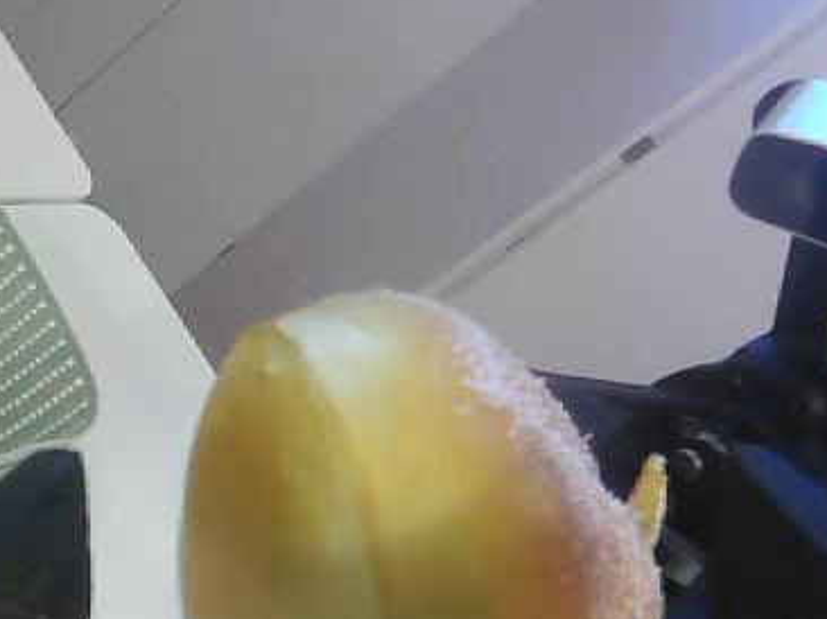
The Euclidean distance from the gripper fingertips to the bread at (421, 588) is 14 mm.
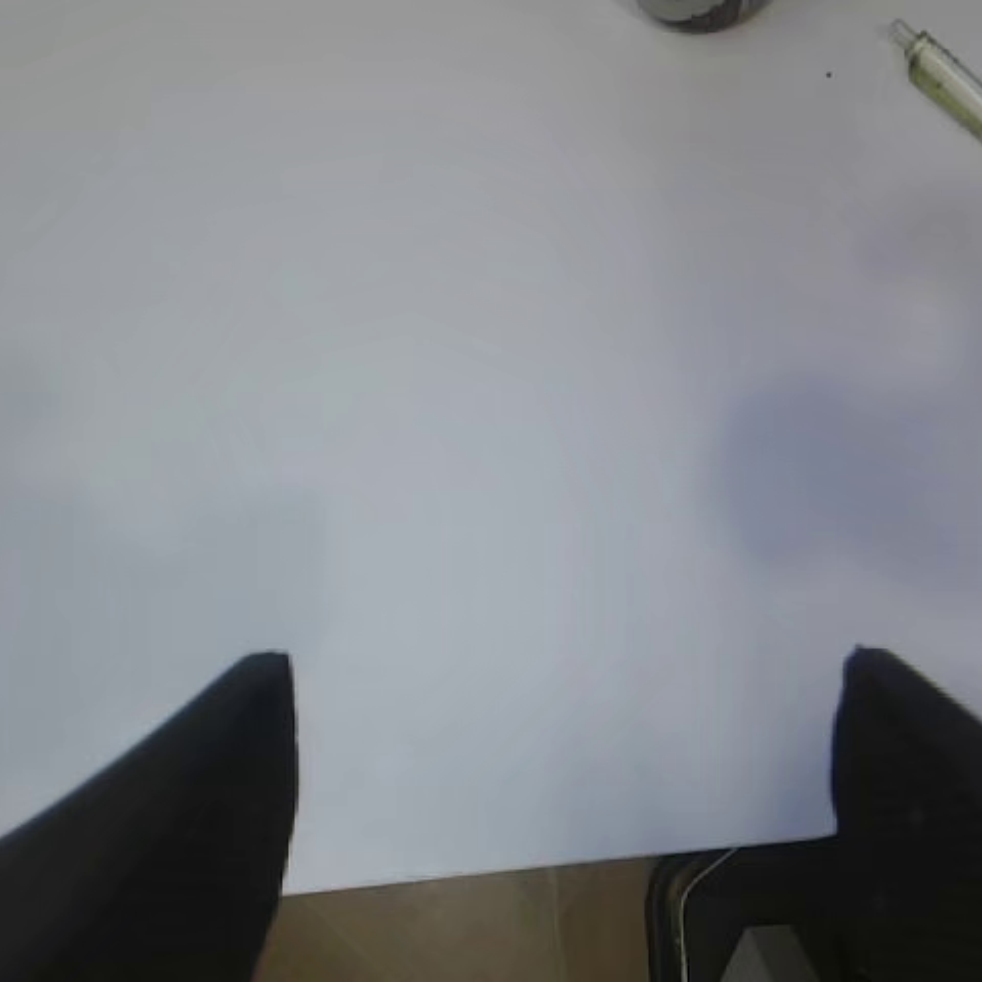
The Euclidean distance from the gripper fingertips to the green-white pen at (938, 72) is 347 mm.
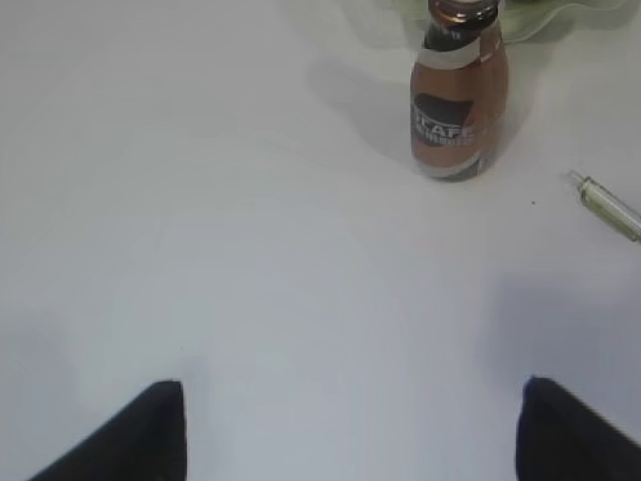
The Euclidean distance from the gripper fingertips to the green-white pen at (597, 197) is 338 mm.
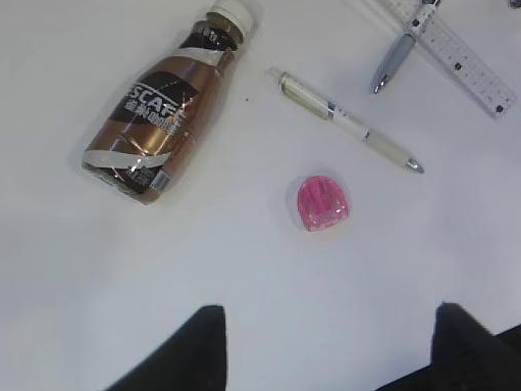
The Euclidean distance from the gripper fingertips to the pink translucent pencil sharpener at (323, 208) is 269 mm.
